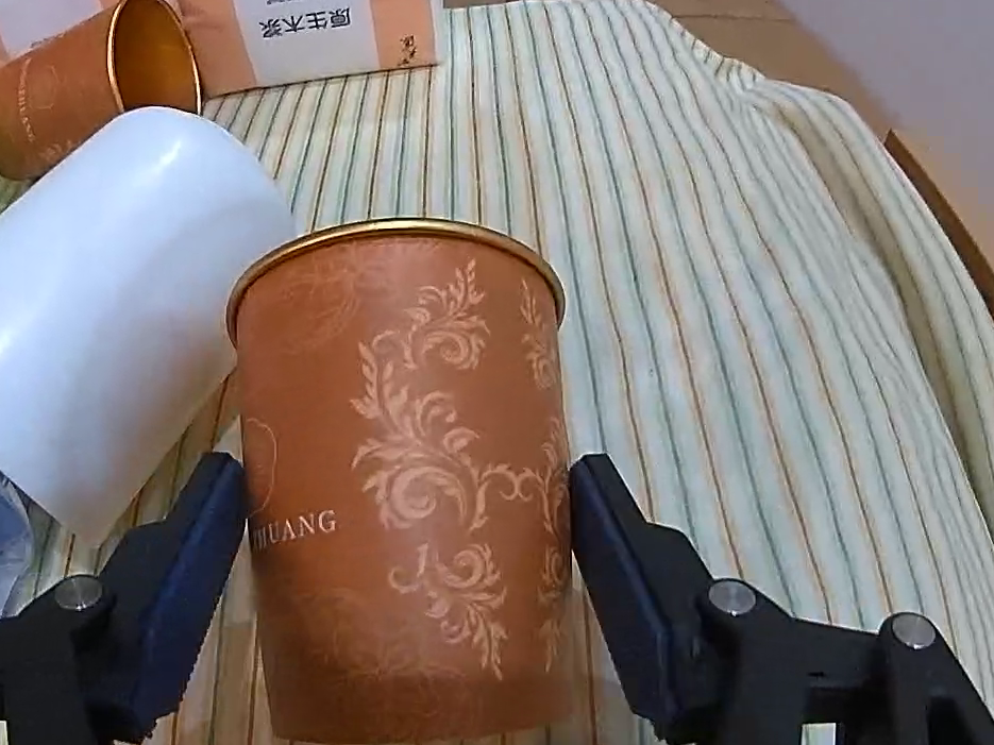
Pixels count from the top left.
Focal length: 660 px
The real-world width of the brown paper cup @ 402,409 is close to 53 mm.
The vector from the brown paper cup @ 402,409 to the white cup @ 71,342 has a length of 68 mm.
